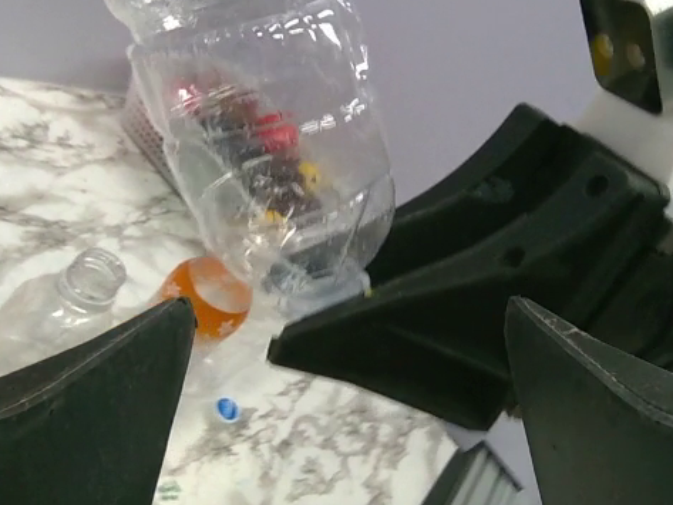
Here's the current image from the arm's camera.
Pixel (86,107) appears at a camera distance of 75.8 cm.
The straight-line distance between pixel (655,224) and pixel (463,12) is 71.8 cm.
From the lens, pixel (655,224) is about 15.7 cm away.
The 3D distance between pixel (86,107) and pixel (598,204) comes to 74.9 cm.
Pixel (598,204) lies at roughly 15.7 cm from the camera.
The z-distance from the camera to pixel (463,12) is 78.4 cm.
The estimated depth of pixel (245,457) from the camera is 55.6 cm.
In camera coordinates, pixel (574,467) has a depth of 10.0 cm.
